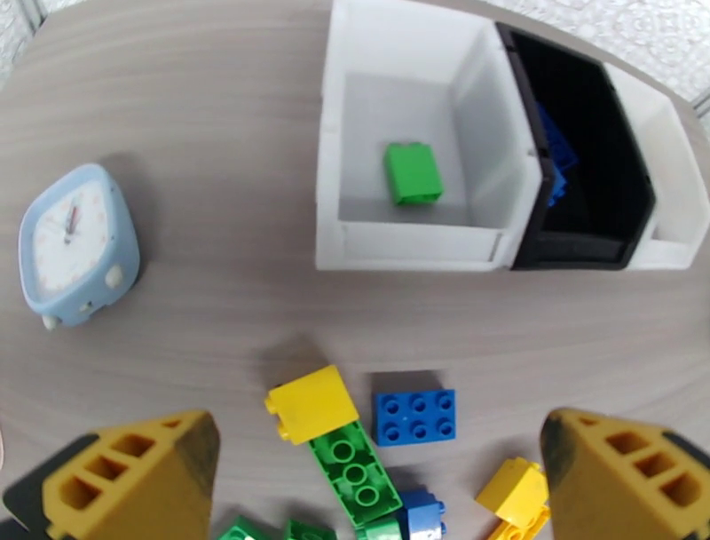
- If a robot mixed up left and right and fetched what it thought was the right one of the yellow cube brick located at <516, 494> and the green lego located at <343, 452> in this image, which would it bring, the green lego located at <343, 452> or the yellow cube brick located at <516, 494>?
- the green lego
- If the photo were rotated a quarter turn counterclockwise, would the yellow cube brick located at <516, 494> end up nearer the bottom or top?
- top
